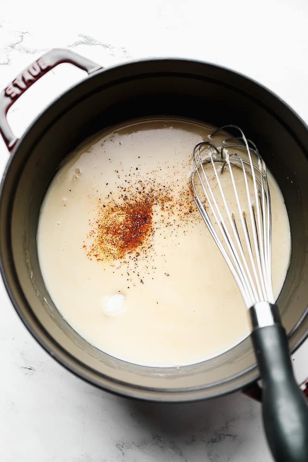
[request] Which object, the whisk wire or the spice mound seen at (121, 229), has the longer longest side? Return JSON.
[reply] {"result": "whisk wire"}
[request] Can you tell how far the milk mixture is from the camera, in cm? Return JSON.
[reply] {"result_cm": 51.2}
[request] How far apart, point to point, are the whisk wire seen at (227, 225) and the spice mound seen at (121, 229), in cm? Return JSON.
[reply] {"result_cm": 8.7}
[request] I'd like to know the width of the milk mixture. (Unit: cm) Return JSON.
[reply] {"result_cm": 20.3}
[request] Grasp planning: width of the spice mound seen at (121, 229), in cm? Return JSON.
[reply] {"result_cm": 4.5}
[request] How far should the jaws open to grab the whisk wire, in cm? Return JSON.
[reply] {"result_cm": 5.4}
